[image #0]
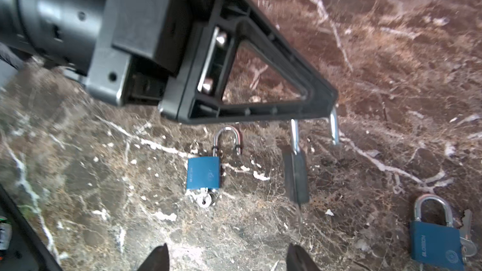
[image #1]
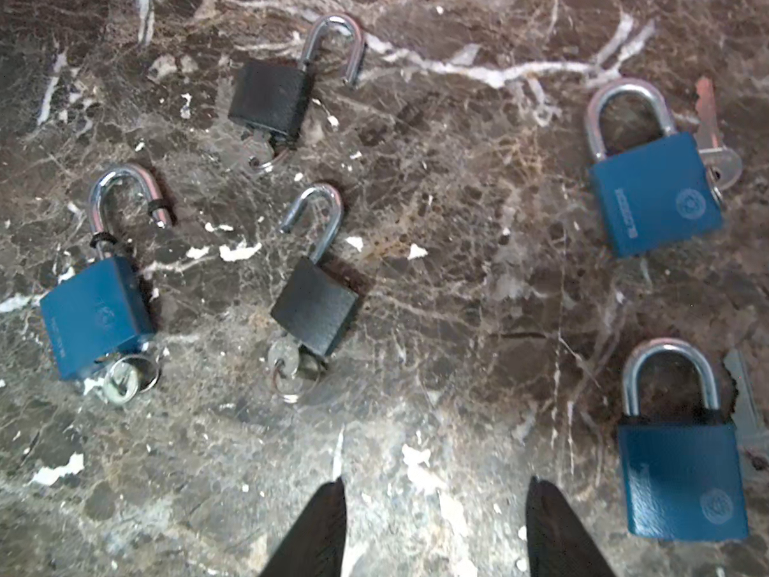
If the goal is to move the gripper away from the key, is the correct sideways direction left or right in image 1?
left
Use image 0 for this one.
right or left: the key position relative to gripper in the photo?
right
